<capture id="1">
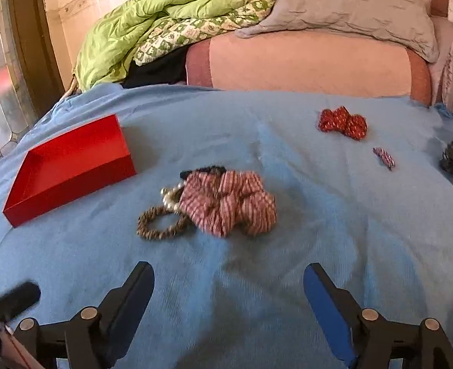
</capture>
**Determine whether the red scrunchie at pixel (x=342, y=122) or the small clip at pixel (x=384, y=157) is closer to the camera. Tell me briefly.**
I'd say the small clip.

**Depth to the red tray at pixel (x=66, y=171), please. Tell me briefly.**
Its depth is about 373 mm.

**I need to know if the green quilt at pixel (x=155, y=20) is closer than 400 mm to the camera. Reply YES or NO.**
NO

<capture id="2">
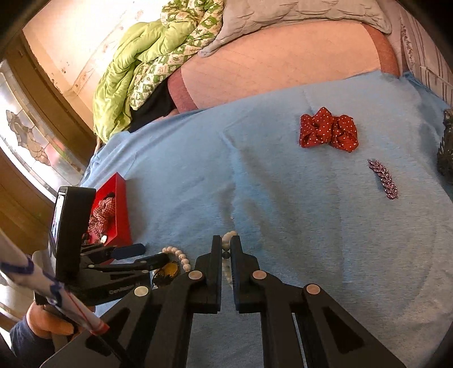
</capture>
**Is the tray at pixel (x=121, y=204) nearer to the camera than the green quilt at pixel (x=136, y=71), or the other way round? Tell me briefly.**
The closer one is the tray.

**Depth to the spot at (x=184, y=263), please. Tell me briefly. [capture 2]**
Close to 193 mm.

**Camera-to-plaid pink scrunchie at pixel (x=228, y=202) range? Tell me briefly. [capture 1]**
Its depth is about 209 mm.

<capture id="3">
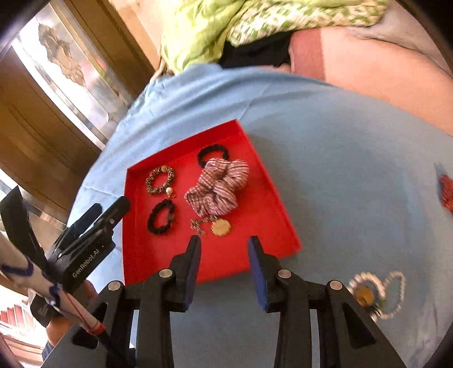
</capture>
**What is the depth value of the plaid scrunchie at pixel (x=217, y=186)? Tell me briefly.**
I'd estimate 227 mm.

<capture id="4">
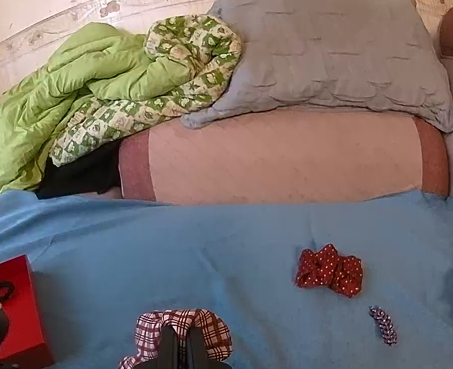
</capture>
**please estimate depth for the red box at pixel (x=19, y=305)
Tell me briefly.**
About 357 mm.

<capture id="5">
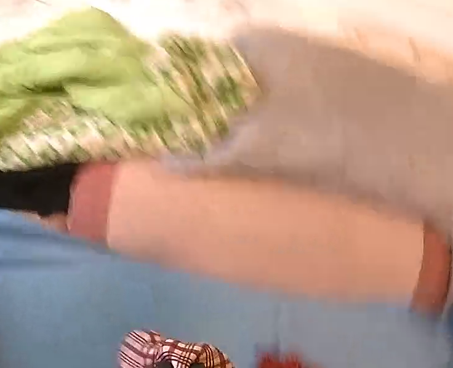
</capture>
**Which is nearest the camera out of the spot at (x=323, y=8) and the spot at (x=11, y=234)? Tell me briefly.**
The spot at (x=11, y=234), it seems.

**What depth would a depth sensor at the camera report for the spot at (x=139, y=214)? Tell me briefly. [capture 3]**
Looks like 288 mm.

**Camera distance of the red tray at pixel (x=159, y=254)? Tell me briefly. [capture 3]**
Maybe 240 mm.

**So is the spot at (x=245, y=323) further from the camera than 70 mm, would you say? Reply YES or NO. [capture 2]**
YES

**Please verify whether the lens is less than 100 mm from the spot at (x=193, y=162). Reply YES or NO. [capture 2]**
NO

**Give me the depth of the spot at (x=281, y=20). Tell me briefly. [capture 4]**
It's about 673 mm away.

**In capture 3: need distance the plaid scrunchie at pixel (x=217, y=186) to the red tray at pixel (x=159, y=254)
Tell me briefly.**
Roughly 136 mm.

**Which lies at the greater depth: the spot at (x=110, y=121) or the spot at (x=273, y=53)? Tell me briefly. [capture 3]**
Probably the spot at (x=110, y=121).

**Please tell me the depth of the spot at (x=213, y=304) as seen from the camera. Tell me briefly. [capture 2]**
Estimated at 62 mm.

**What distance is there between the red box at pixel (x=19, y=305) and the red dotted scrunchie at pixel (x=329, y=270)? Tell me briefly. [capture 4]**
Around 441 mm.

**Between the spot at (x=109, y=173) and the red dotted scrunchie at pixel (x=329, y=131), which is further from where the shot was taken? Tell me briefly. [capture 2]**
I think the spot at (x=109, y=173).

